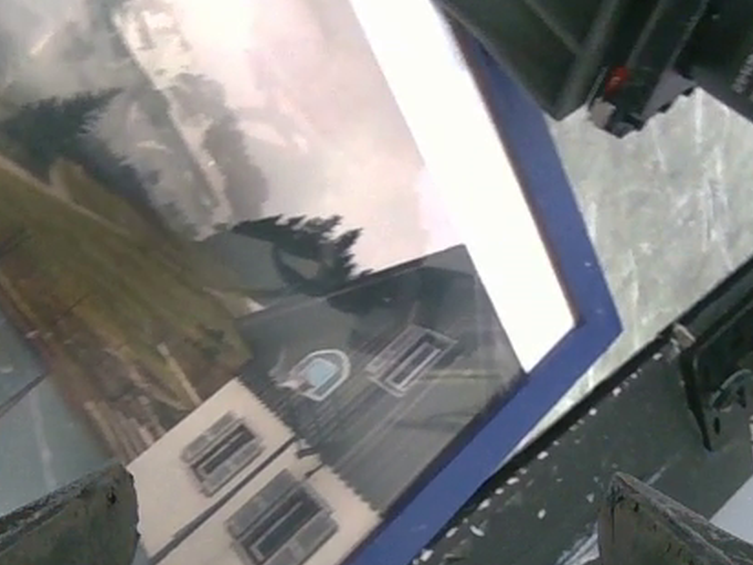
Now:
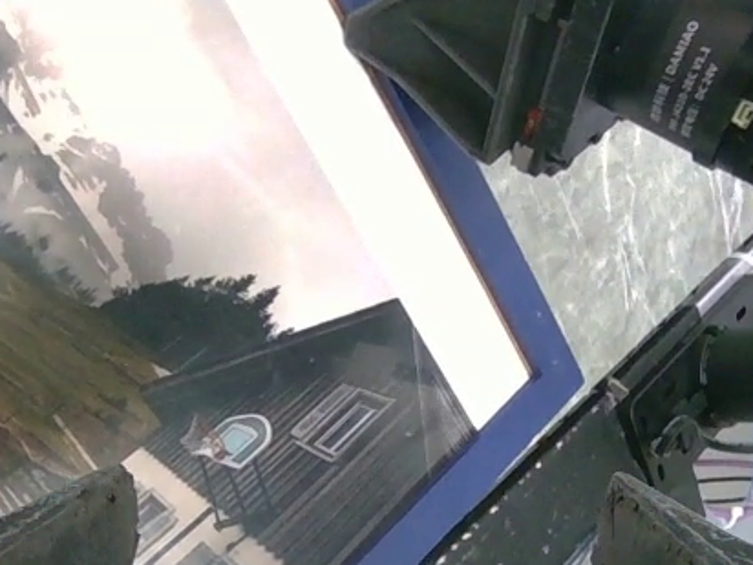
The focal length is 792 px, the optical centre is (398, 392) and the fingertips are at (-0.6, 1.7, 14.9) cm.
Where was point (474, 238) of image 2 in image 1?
[535, 189]
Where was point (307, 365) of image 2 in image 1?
[382, 304]
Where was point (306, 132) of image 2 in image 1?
[389, 77]
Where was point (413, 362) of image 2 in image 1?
[475, 306]
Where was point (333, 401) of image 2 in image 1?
[403, 340]
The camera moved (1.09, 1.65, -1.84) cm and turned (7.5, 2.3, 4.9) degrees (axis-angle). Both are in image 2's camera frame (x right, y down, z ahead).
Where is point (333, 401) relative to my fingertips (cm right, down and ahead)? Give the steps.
In image 1: (403, 340)
Lens distortion: small
With the camera's turn undone = (403, 340) rotated by (-7.5, -2.3, -4.9) degrees = (371, 445)
Shift in y = 445 − 401 = 44 px
Pixels from centre = 445 − 392 = 53 px
Depth = (focal length × move down − pixels from centre × move ahead) / shift = (792 × 1.65 − 53 × (-1.84)) / 44 = (1306.8 − (-97.52)) / 44 = 1404.32 / 44 = 31.9 cm
Right of the camera = (x − centre x) × depth / focal length = (333 − 398) × 31.9 / 792 = -2.6 cm
Down from the camera = (y − centre y) × depth / focal length = (401 − 392) × 31.9 / 792 = 0.4 cm
From the fingertips = (right, down, depth) − fingertips = (-2.6, 0.4, 31.9) − (-0.6, 1.7, 14.9) = (-2.0, -1.3, 17.0) cm
Would the fingertips close on that exact spot? no
